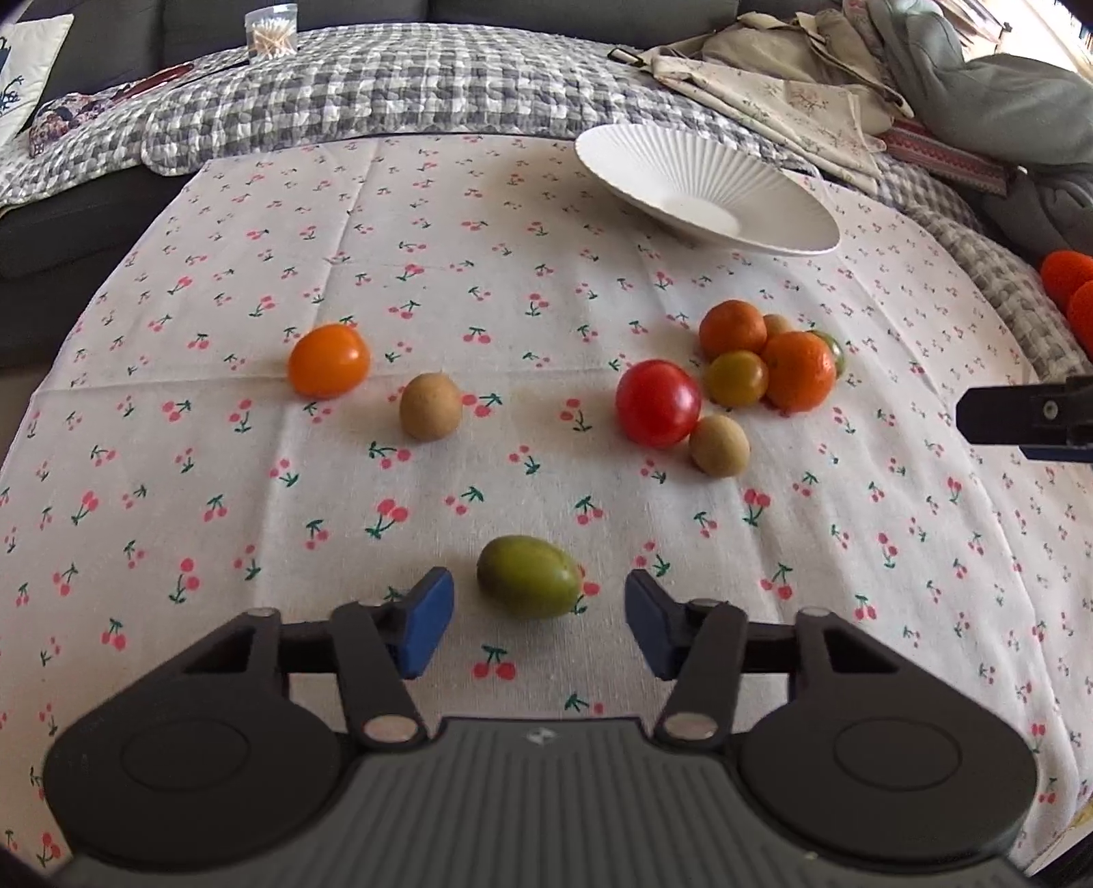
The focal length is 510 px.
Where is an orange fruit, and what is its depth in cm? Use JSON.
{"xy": [798, 358], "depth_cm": 22.0}
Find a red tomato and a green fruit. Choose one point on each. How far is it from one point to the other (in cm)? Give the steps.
Red tomato: at (658, 402), depth ≈ 20.1 cm
Green fruit: at (525, 574), depth ≈ 15.6 cm
Gap across the image ≈ 7.9 cm
Depth gap = 20.1 - 15.6 = 4.5 cm
Total distance = √(gap across the image² + depth gap²) = √(7.9² + 4.5²) = 9.1 cm
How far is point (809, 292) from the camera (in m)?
0.318
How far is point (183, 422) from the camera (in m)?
0.196
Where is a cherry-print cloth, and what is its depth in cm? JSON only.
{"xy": [172, 491], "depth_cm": 17.6}
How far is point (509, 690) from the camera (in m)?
0.154
